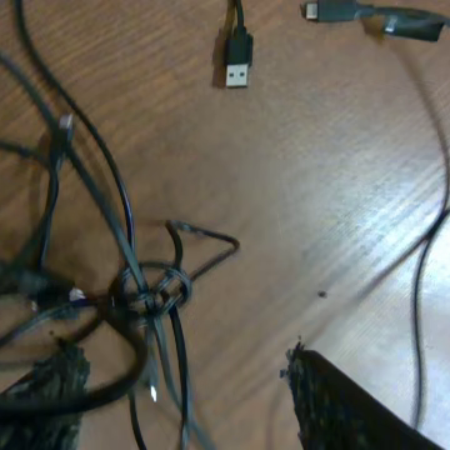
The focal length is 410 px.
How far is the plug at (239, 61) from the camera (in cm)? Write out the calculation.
Physical size ≈ 3.3 cm
Edges: (239, 28), (239, 86)
Apparent size = 86 - 28 = 58 px
Distance = focal length · physical size / apparent size = 410 · 3.3 / 58 = 23.3 cm
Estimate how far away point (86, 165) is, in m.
0.21
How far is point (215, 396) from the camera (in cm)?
23.6
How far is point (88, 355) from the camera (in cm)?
21.3
